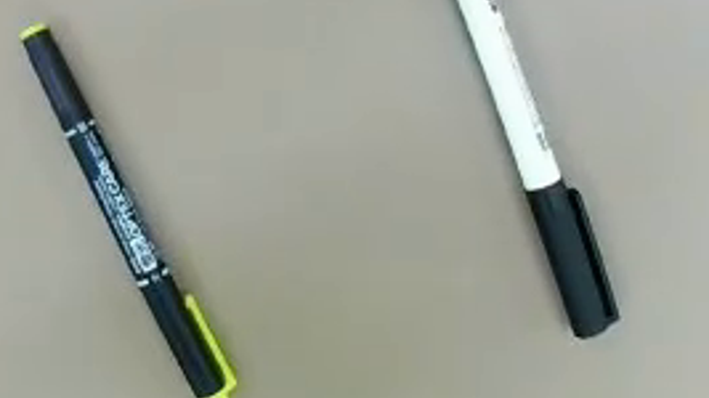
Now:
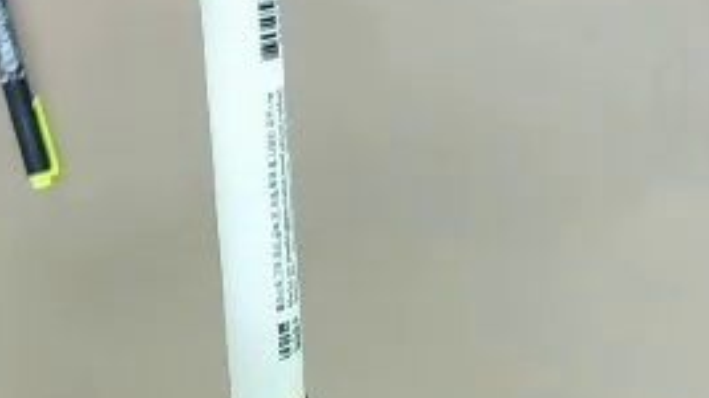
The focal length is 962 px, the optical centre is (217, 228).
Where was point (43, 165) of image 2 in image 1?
[215, 382]
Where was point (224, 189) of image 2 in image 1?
moved
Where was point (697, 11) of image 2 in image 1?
out of view
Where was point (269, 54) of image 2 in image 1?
moved
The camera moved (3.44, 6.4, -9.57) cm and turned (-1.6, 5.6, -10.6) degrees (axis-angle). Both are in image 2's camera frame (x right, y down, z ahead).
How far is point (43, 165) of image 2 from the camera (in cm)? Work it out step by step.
In image 1: (215, 382)
Lens distortion: small
Corrected for the turn = (215, 382) rotated by (1.6, -5.6, 10.6) degrees = (95, 344)
Disparity in y = 344 - 165 = 179 px
Pixels from centre = 344 - 228 = 116 px
Depth = (focal length * move down - pixels from centre * move ahead) / disparity = (962 * 6.4 - 116 * (-9.57)) / 179 = (6156.8 - (-1110.12)) / 179 = 7266.92 / 179 = 40.6 cm
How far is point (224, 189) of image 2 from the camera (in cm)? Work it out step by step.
In image 1: it moved, so can't triangulate
Depth: about 12.5 cm
